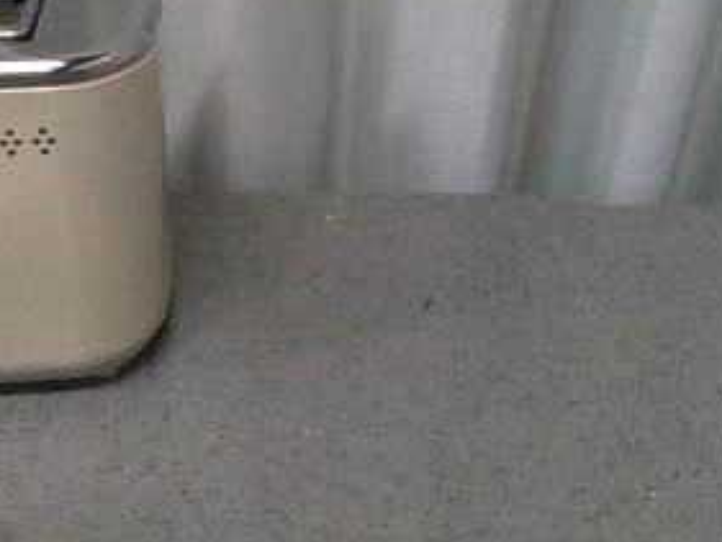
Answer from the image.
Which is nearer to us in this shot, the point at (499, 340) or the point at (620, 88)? It's the point at (499, 340).
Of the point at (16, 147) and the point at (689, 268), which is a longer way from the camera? Looks like the point at (689, 268).
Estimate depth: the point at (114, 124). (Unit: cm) Looks like 40.7cm.
